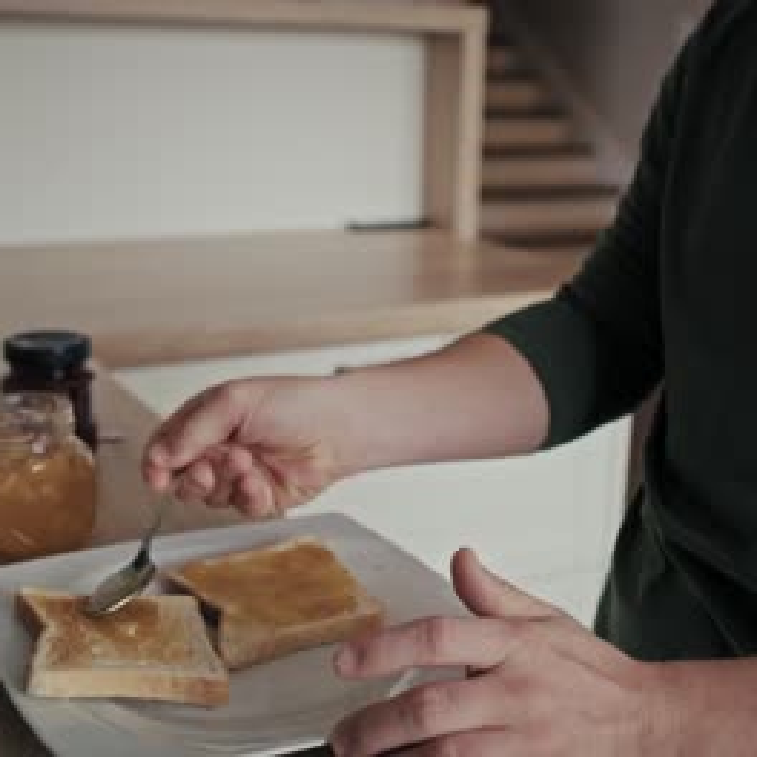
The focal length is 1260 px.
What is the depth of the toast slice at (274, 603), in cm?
75.3
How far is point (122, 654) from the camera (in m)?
0.663
